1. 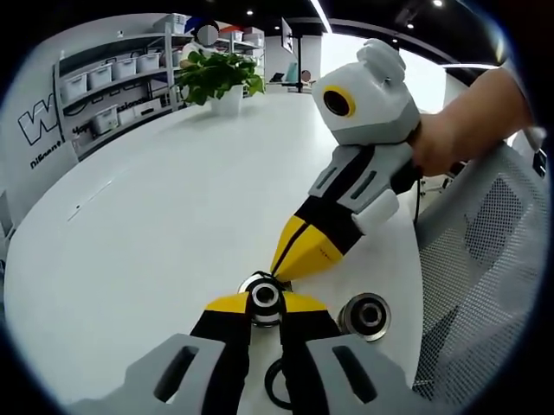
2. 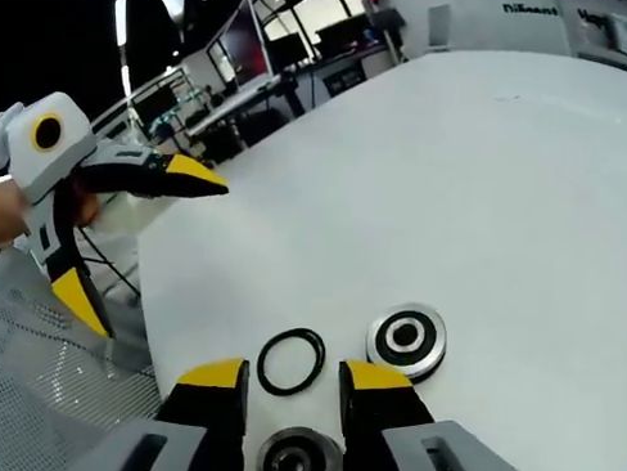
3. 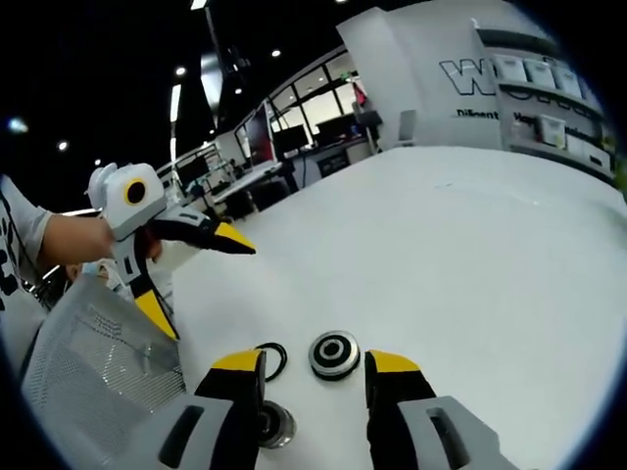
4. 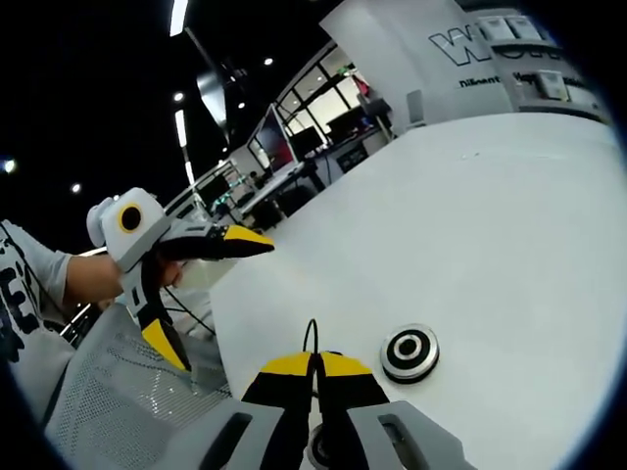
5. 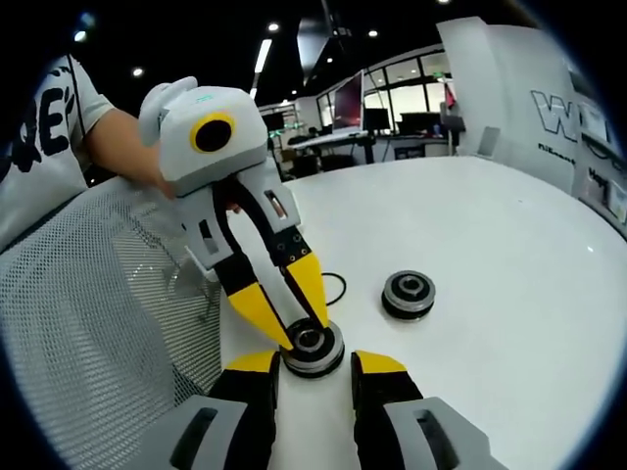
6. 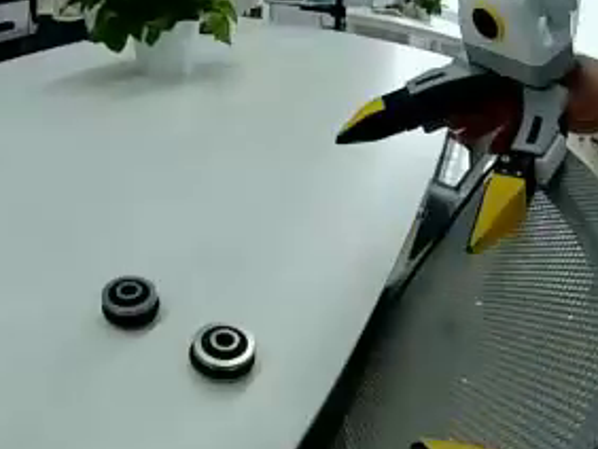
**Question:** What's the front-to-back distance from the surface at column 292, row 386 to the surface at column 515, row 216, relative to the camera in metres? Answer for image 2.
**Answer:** around 0.024 meters

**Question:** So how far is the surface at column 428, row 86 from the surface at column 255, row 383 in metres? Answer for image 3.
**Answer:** around 2.490 meters

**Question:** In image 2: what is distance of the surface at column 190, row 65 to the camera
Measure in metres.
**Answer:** around 3.871 meters

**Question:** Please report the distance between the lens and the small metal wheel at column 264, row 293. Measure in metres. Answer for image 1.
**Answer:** around 0.127 meters

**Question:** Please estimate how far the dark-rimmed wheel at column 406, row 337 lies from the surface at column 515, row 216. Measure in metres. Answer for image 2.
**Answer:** around 0.136 meters

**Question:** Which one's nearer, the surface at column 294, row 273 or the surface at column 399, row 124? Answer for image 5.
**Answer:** the surface at column 294, row 273

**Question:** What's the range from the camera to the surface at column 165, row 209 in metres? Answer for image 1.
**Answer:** around 0.222 meters

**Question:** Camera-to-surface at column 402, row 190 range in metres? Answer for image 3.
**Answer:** around 0.440 meters

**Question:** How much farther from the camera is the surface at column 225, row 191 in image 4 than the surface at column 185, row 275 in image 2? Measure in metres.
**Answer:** 3.016 meters

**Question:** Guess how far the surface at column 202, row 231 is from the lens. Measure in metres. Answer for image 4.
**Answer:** around 0.189 meters

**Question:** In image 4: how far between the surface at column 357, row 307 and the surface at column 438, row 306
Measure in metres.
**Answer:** around 0.082 meters

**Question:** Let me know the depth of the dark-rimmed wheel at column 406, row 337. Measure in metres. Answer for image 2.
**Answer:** around 0.124 meters

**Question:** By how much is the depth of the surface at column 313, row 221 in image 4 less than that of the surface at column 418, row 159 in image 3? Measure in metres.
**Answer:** 0.163 meters

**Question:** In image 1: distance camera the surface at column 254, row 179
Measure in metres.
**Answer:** around 0.276 meters

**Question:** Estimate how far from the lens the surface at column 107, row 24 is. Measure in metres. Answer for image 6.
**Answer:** around 0.814 meters

